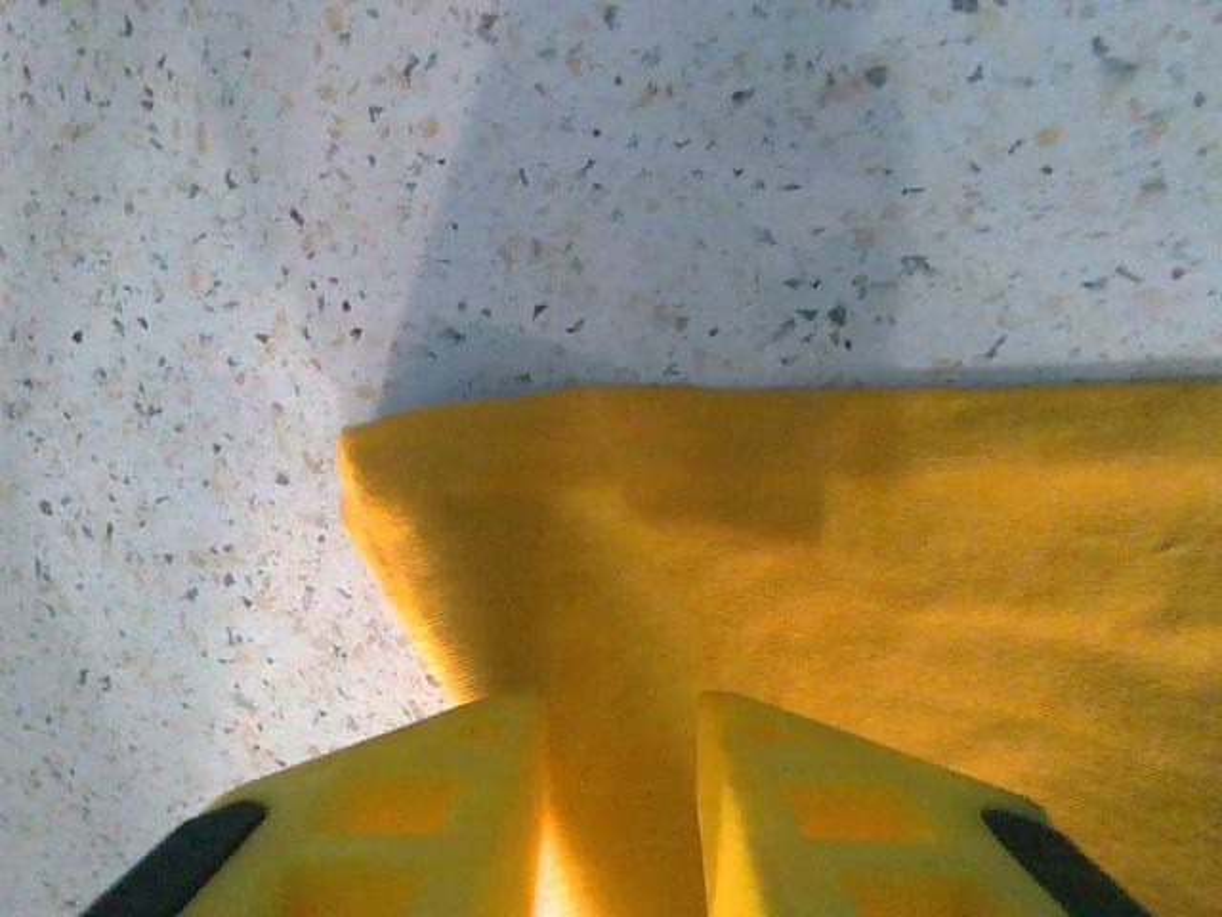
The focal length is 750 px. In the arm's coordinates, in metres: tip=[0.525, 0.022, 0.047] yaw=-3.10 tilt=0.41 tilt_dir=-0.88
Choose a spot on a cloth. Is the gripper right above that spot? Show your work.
Cloth: at (969, 581)
Spot straight below the gripper: (665, 647)
Offset right in the picture ≈ 0.044 m
Offset up in the picture ≈ 0.014 m
Picture right, in the arm's axes = (cos(yaw), sin(yaw)) = (cos(-3.10), sin(-3.10)) = (-0.999, -0.042)
Picture up, in the arm's axes = (-sin(yaw), cos(yaw)) = (0.042, -0.999)
Move = offset right × picture right + offset up × picture up = 0.044 × (-0.999, -0.042) + 0.014 × (0.042, -0.999) = (-0.043, -0.016) m
Target = tip + move = (0.525, 0.022) + (-0.043, -0.016) = (0.482, 0.006) m
Distance to move = √((-0.043)² + (-0.016)²) = 0.046 m
Lined up (within 0.02 m)? 0.046 ≥ 0.02, so no
